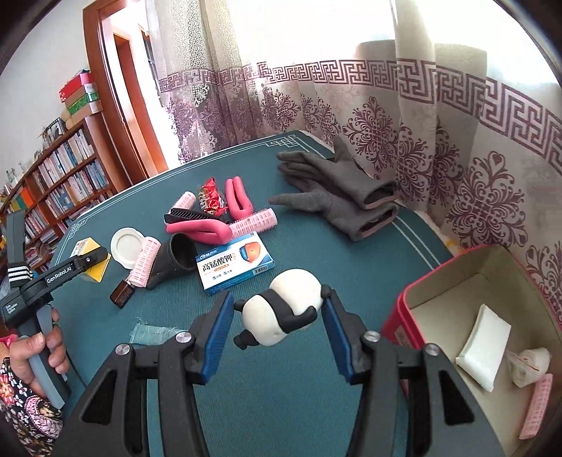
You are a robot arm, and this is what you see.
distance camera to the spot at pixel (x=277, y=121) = 57 cm
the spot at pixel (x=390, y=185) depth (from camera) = 27 cm
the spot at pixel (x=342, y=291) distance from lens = 22 cm
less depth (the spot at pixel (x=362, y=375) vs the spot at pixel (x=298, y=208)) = The spot at pixel (x=362, y=375)
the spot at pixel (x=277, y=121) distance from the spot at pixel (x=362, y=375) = 65 cm
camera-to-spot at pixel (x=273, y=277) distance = 24 cm
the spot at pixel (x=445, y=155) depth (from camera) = 20 cm
